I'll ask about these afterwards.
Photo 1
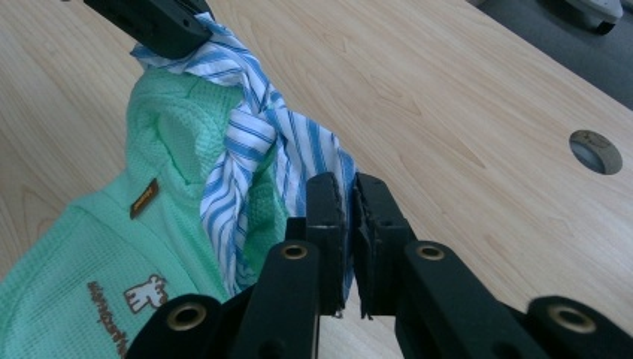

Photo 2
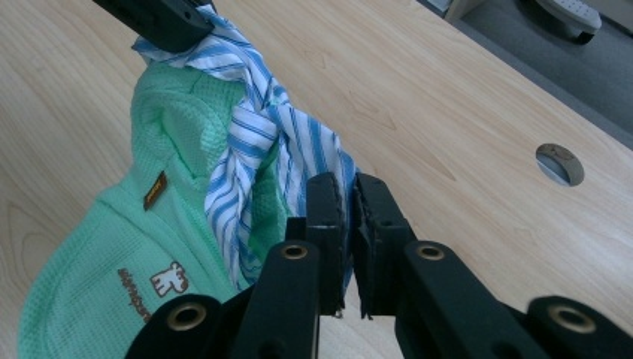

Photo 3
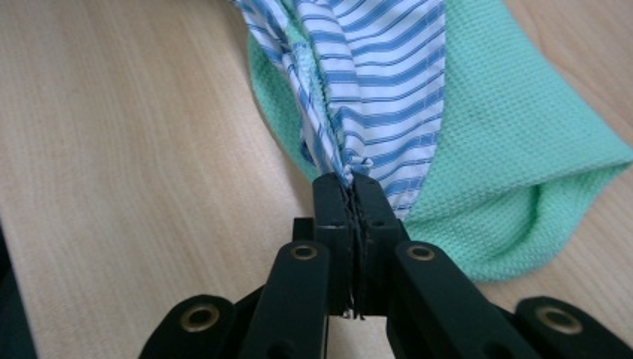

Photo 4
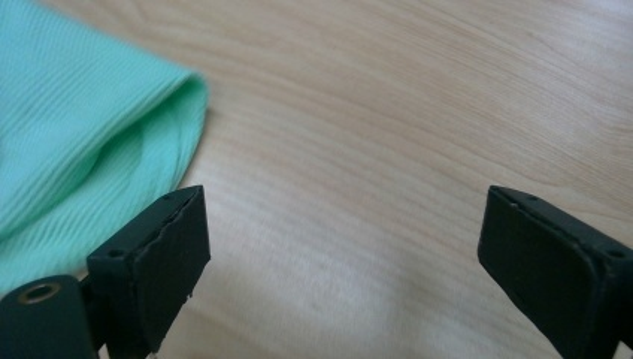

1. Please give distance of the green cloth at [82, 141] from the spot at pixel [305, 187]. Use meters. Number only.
0.084
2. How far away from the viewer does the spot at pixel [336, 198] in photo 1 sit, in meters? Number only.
0.088
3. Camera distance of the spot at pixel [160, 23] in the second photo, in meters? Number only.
0.120
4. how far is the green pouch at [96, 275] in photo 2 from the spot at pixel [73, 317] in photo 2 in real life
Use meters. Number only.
0.024
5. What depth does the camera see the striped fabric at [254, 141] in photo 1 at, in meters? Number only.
0.101
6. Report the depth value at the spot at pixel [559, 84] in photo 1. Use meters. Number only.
0.329
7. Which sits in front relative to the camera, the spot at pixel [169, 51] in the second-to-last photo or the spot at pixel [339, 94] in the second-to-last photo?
spot at pixel [339, 94] in the second-to-last photo
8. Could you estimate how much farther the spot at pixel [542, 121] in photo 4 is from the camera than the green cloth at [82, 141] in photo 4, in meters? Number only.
0.037
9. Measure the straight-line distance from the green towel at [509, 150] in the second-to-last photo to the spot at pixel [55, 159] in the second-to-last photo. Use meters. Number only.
0.177
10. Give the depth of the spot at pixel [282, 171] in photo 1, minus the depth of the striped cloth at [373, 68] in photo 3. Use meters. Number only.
-0.029
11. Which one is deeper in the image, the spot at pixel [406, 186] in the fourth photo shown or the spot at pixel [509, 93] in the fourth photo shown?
spot at pixel [509, 93] in the fourth photo shown
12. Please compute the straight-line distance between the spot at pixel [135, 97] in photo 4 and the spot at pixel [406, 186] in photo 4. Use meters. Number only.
0.114
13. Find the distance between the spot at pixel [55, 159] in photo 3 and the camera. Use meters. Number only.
0.123
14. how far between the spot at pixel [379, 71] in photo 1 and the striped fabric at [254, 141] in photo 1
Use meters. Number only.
0.243
